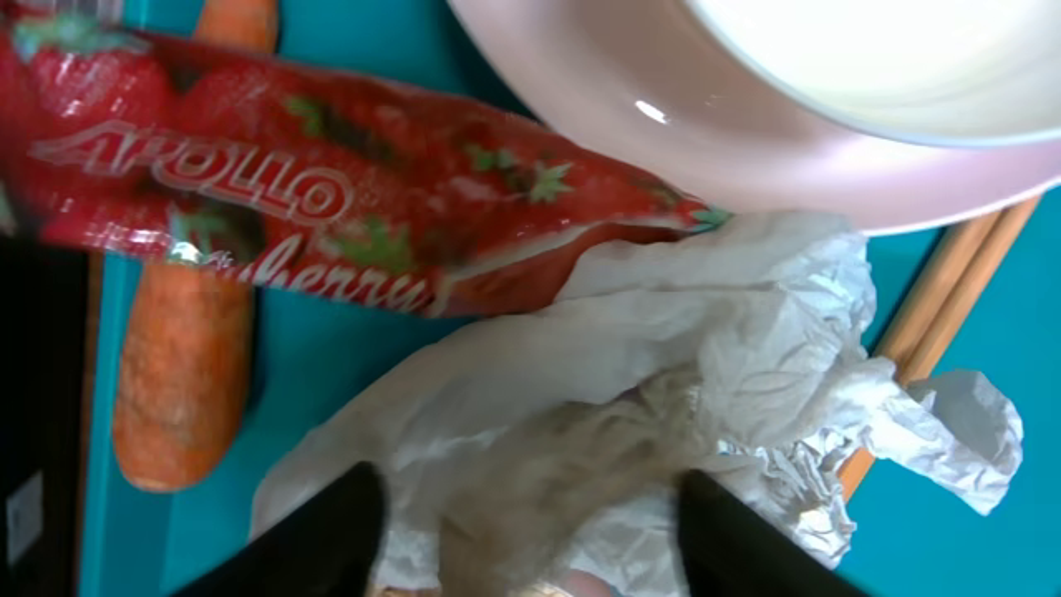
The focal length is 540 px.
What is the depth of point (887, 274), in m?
0.137
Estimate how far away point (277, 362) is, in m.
0.149
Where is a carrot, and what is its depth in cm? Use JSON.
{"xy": [186, 350], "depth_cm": 12.3}
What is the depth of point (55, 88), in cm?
8.6
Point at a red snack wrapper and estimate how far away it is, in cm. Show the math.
Pixel: (348, 188)
Edge pixels: (329, 298), (372, 78)
Size in the image = √((372 - 329)² + (298 - 78)²) = 224 px
True size ≈ 4.1 cm
Distance = focal length · true size / size in the image = 540 · 4.1 / 224 = 9.9 cm
